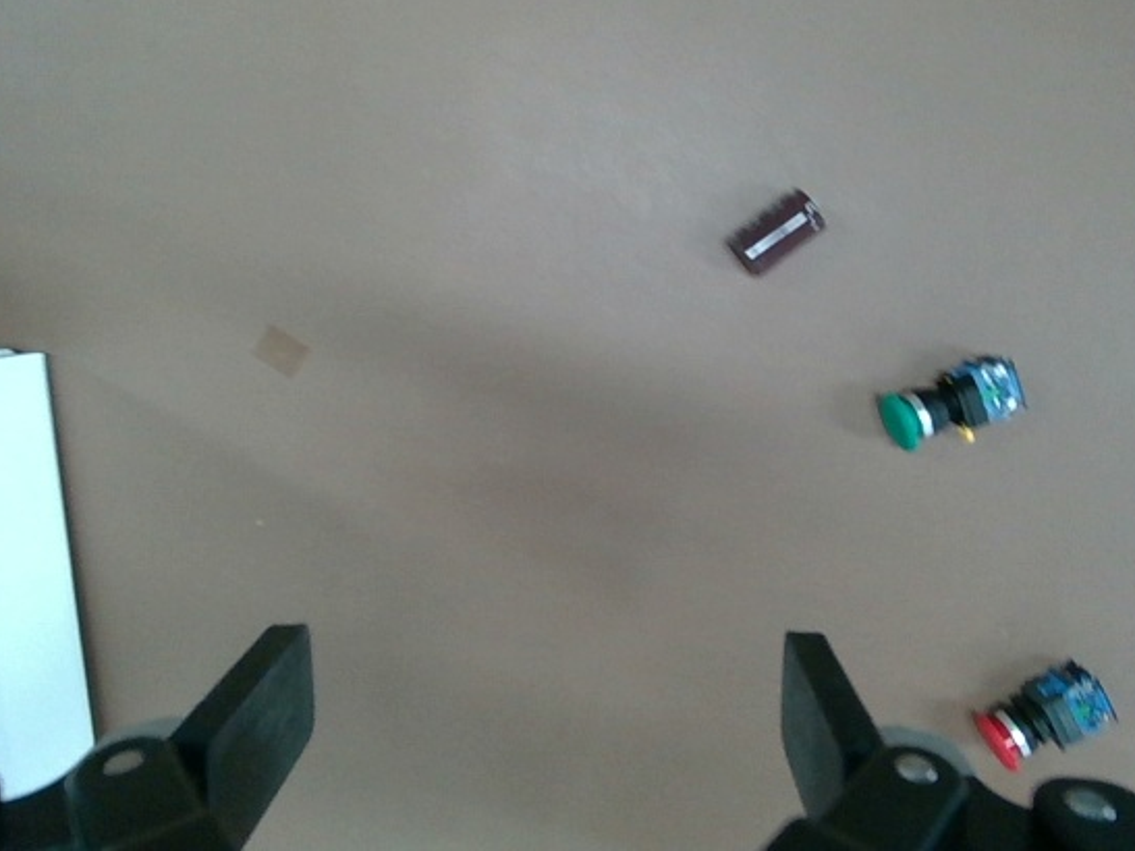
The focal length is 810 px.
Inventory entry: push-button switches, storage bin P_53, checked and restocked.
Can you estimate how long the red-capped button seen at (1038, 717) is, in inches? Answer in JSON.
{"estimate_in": 3.2}
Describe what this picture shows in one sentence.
A two-fingered black gripper is above a plain beige-grey surface holding two push-button switches, a small dark cylinder with a pale stripe, and a white flat-sided object at the left edge.
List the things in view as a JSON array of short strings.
["green push button", "red push button", "dark cylinder with a pale stripe", "white flat-sided object", "small tan square patch", "black gripper fingers"]
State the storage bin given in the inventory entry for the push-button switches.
Bin P_53
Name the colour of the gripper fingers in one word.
Black
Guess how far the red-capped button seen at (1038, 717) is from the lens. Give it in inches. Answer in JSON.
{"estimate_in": 20.4}
